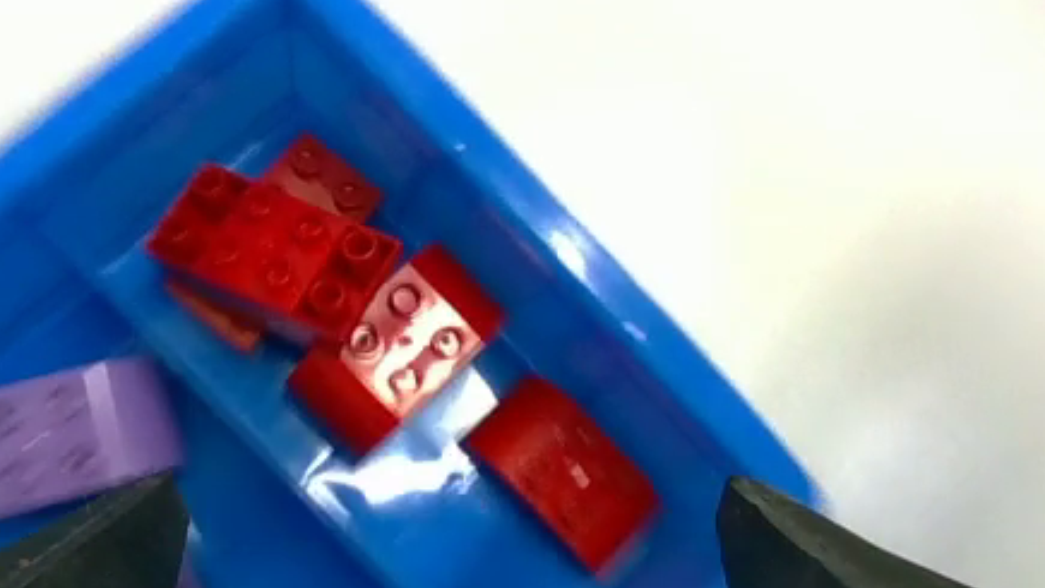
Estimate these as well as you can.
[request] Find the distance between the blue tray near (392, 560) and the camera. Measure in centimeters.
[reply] 28.6
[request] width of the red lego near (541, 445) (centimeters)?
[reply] 3.1
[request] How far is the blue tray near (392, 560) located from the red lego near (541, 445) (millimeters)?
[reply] 57
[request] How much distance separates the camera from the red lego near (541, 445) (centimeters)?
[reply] 28.0
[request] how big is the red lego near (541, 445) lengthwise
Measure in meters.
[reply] 0.056
